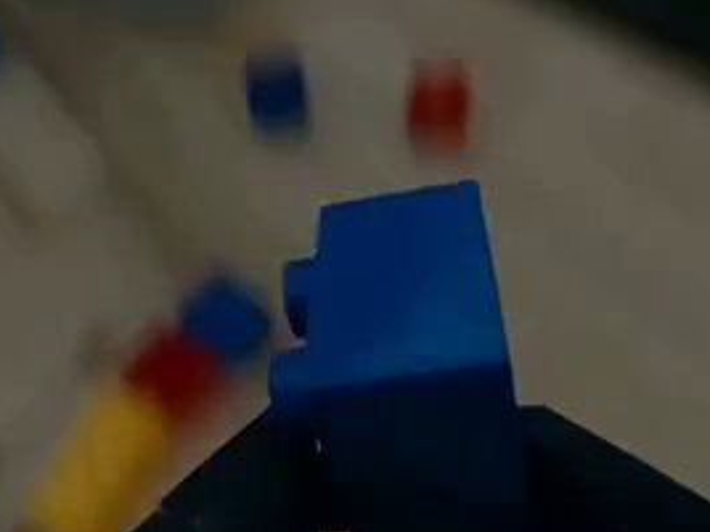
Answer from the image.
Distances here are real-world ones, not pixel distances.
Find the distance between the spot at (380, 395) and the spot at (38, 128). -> approx. 48.4 centimeters
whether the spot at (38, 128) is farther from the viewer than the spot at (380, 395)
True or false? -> true
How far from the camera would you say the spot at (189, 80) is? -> approx. 52.2 centimeters
